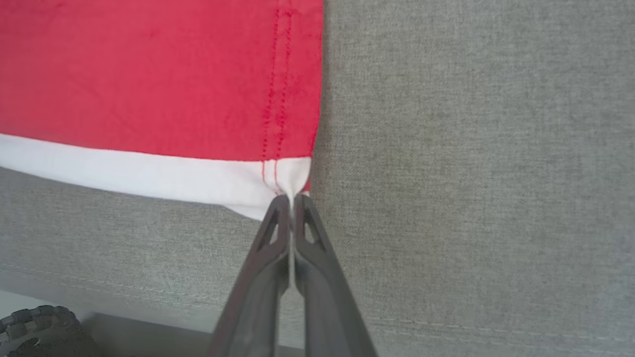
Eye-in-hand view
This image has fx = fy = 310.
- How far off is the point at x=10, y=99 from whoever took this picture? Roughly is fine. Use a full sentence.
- The distance between the lens and the point at x=10, y=99 is 142 mm.
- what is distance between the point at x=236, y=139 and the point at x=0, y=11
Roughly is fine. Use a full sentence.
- Measured in 3D, the distance from the point at x=236, y=139 to the point at x=0, y=11 is 158 mm.
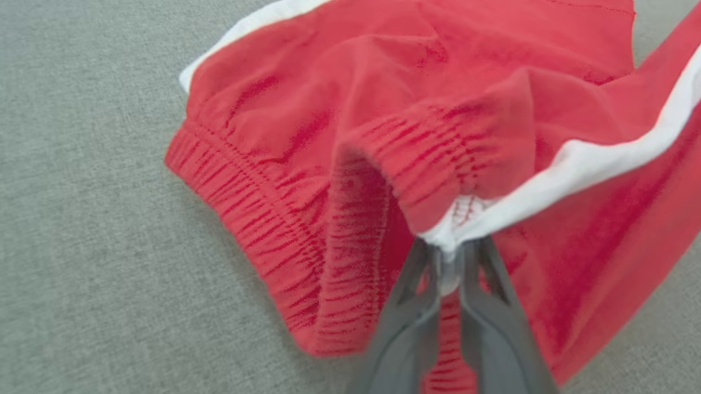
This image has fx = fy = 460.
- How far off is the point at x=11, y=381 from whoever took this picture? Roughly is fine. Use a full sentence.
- The distance between the lens and the point at x=11, y=381 is 140 mm.
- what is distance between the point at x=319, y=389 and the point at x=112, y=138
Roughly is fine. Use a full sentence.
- Measured in 3D, the distance from the point at x=319, y=389 to the point at x=112, y=138 is 126 mm.
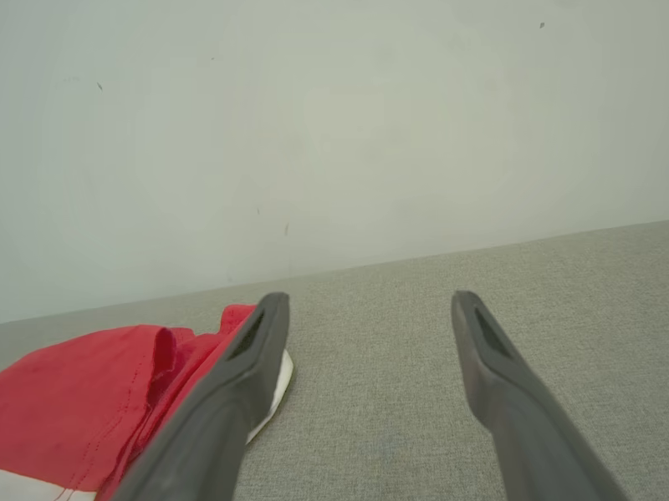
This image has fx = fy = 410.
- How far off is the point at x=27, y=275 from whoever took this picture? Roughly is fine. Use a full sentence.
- The distance between the lens and the point at x=27, y=275 is 718 mm.
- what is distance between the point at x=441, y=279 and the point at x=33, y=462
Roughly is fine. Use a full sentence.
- Measured in 3D, the distance from the point at x=441, y=279 to the point at x=33, y=462 is 305 mm.
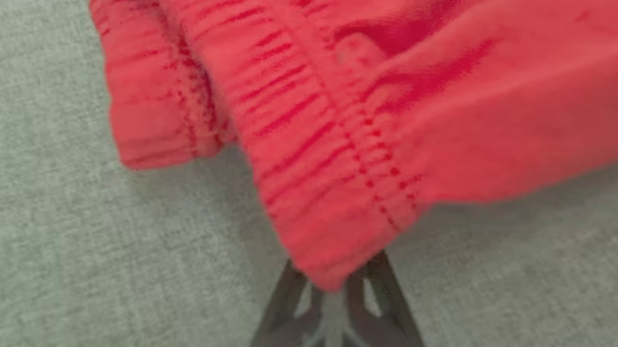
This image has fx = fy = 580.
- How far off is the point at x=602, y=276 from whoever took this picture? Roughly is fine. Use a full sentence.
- The distance between the lens and the point at x=602, y=276 is 116 mm.
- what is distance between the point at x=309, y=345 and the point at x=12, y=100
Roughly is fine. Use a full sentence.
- Measured in 3D, the distance from the point at x=309, y=345 to the point at x=12, y=100 is 101 mm.
